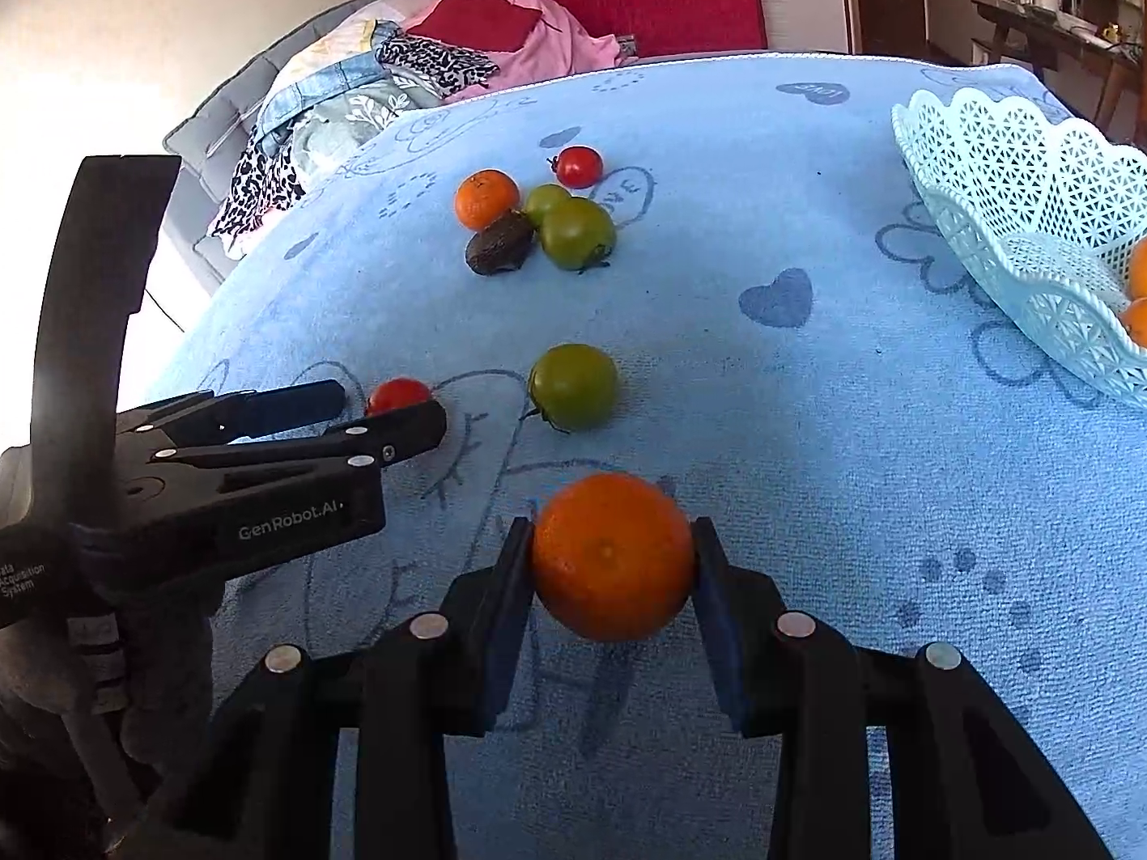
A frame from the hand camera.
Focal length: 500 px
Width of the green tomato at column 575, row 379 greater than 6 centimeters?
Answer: nope
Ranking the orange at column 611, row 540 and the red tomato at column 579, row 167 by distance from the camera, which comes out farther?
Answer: the red tomato
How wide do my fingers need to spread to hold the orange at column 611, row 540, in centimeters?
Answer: 3.5 centimeters
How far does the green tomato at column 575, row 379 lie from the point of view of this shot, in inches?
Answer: 6.4 inches
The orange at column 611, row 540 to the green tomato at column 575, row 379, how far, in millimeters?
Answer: 73 millimeters
